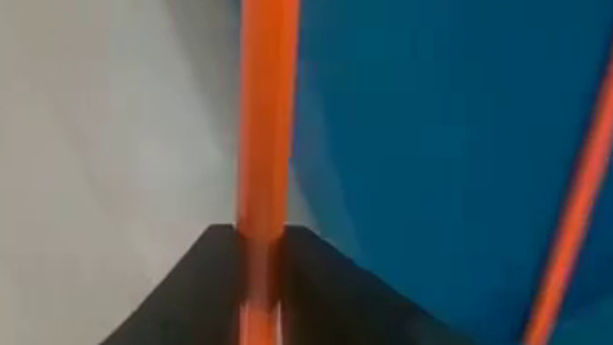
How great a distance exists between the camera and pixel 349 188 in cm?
26.0

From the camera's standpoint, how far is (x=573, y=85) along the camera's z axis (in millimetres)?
285

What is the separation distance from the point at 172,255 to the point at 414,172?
101mm

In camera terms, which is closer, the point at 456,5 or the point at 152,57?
the point at 152,57

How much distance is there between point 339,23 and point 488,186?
9.9 cm

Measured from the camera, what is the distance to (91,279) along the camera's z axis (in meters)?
0.228

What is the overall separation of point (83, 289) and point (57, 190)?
1.57 inches

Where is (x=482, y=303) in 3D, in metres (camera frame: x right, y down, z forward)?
(0.075, 0.058, 0.305)

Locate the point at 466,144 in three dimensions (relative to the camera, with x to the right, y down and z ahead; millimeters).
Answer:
(62, -11, 274)

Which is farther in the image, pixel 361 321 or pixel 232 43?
pixel 232 43

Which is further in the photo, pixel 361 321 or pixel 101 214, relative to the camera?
pixel 101 214

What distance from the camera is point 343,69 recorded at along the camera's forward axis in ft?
0.793

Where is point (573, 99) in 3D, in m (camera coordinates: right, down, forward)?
(0.106, -0.030, 0.288)

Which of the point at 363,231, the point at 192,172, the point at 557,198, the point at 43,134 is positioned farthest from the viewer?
the point at 557,198

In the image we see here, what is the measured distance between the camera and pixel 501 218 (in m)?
0.294

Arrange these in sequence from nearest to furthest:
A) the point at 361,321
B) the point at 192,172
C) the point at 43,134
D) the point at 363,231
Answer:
1. the point at 361,321
2. the point at 43,134
3. the point at 192,172
4. the point at 363,231

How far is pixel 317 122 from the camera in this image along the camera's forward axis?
24.5cm

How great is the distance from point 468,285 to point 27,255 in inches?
7.35

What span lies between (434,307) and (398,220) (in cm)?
4.8

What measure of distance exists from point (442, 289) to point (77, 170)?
16.5cm

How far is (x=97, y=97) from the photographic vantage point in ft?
0.685

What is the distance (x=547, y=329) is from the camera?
318 mm

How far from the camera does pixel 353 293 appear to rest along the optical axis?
0.083 metres
